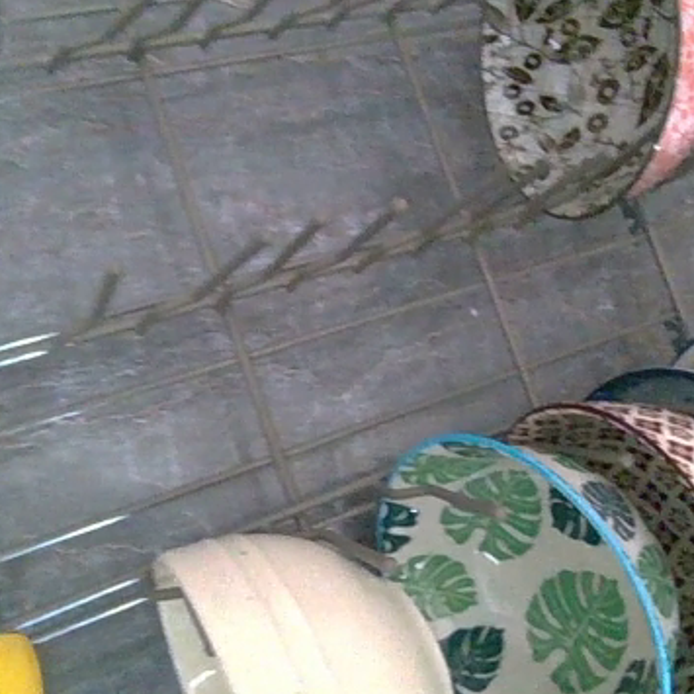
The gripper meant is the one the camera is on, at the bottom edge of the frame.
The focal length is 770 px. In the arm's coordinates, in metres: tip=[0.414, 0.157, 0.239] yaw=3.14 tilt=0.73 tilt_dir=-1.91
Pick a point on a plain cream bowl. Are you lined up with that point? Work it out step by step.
Plain cream bowl: pixel (309, 663)
Spot straight below the gripper: (280, 616)
Gap right in the picture ≈ 0.007 m
Gap up in the picture ≈ -0.010 m
Picture right, in the arm's axes = (cos(yaw), sin(yaw)) = (cos(3.14), sin(3.14)) = (-1.000, 0.002)
Picture up, in the arm's axes = (-sin(yaw), cos(yaw)) = (-0.002, -1.000)
Move = gap right · picture right + gap up · picture up = 0.007 · (-1.000, 0.002) + (-0.010) · (-0.002, -1.000) = (-0.007, 0.010) m
Target = tip + move = (0.414, 0.157) + (-0.007, 0.010) = (0.407, 0.167) m
Distance to move = √((-0.007)² + 0.010²) = 0.012 m
Lined up (within 0.02 m)? 0.012 < 0.02, so yes
